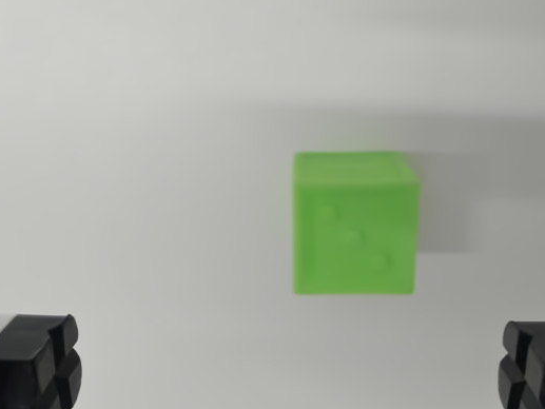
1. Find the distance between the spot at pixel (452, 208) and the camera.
272 millimeters.
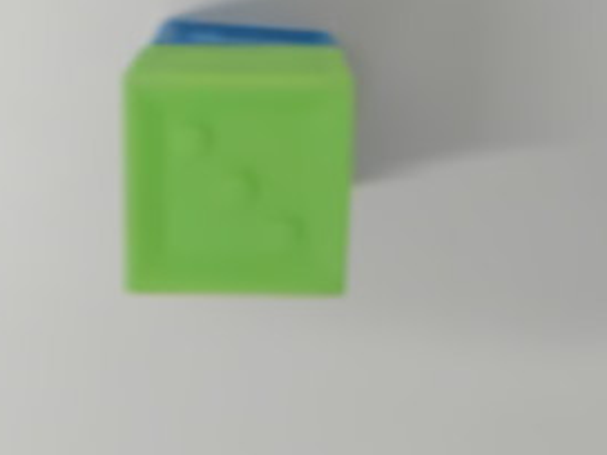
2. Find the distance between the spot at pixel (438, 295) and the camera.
385 millimeters.
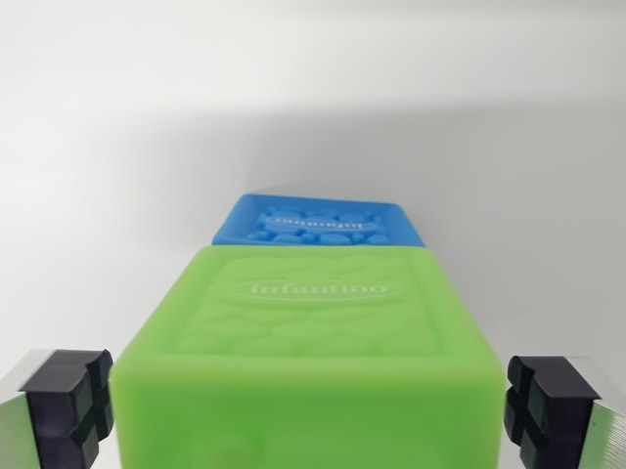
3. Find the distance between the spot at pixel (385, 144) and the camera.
160 millimeters.
